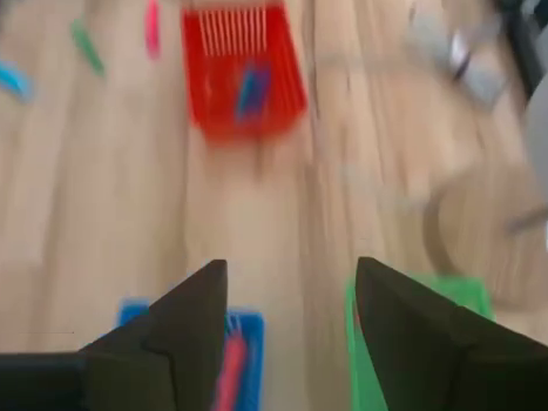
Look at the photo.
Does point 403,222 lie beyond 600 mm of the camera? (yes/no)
no
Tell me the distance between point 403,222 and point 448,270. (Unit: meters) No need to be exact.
About 0.06 m apart.
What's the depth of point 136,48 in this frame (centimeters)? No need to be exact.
Its depth is about 46 cm.
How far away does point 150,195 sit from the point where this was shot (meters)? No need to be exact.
Roughly 0.39 m from the viewpoint.
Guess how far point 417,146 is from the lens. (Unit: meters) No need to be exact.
Its depth is about 0.42 m.
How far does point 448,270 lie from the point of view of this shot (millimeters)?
Around 354 mm.
